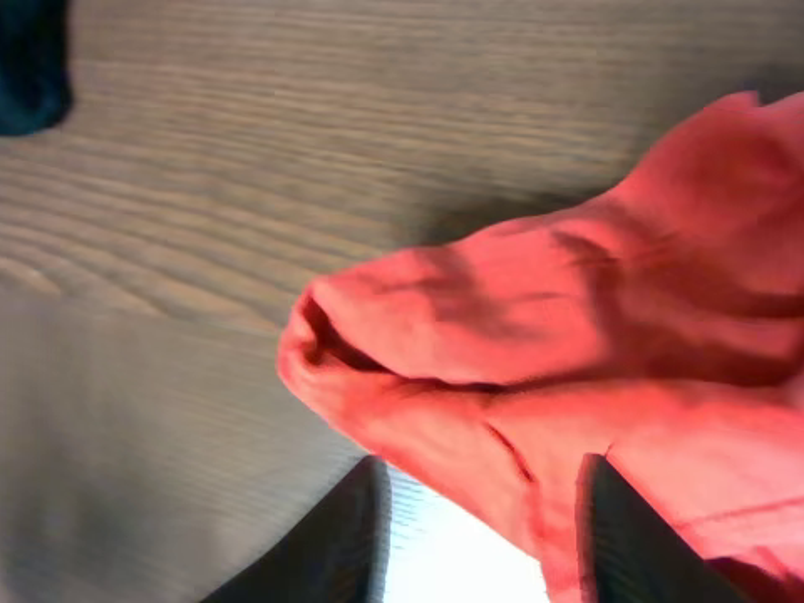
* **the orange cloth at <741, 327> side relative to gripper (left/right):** right
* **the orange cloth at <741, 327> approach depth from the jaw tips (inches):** 3.0
